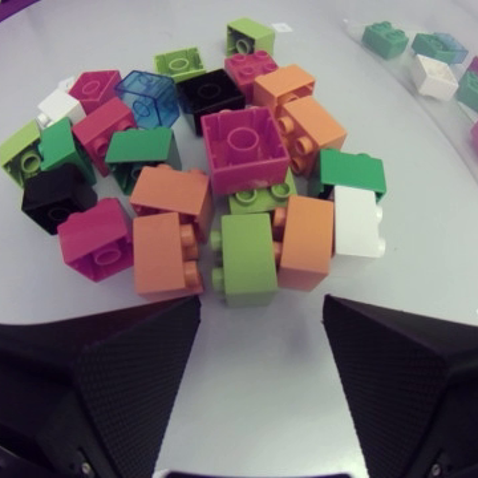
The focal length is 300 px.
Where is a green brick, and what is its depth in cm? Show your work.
Pixel: (246, 274)
Opposite edges: (222, 262), (273, 258)
Size in pixels = √((273 - 222)² + (262 - 258)²) = 51 px
Real size ≈ 1.9 cm
Depth = focal length · real size / size in pixels = 300 · 1.9 / 51 = 11.2 cm
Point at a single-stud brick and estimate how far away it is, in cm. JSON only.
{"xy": [385, 39], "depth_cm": 20.2}
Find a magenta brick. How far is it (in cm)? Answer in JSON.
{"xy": [246, 150], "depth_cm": 11.9}
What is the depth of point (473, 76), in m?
0.143
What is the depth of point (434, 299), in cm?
14.1
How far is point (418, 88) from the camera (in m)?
0.198
